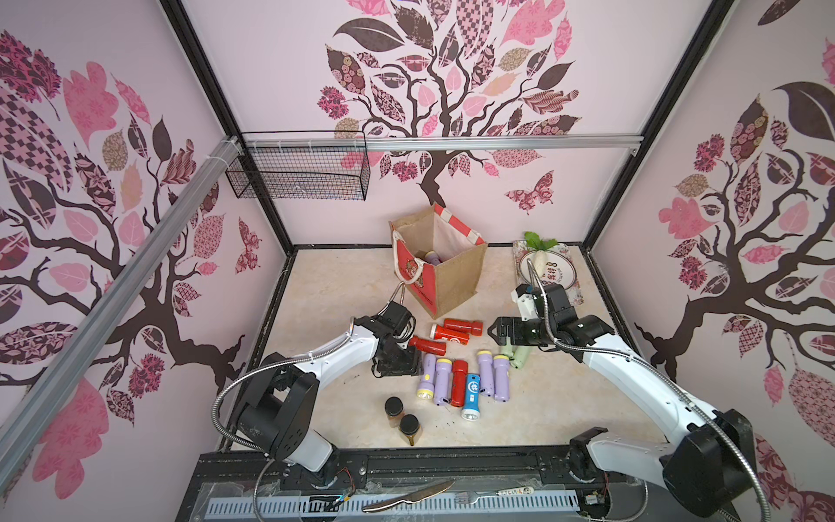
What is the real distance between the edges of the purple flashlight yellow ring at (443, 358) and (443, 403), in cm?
12.2
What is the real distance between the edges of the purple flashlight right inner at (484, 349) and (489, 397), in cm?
12.8
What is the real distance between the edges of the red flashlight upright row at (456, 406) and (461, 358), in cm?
12.7
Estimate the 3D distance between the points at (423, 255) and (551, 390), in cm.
60.0
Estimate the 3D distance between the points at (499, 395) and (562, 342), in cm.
33.5
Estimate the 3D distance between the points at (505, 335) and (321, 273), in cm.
71.9
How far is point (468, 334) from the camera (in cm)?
97.8
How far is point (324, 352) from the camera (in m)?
0.517
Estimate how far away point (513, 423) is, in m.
0.829
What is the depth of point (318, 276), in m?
1.146
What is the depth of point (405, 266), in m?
1.041
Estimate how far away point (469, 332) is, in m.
0.981
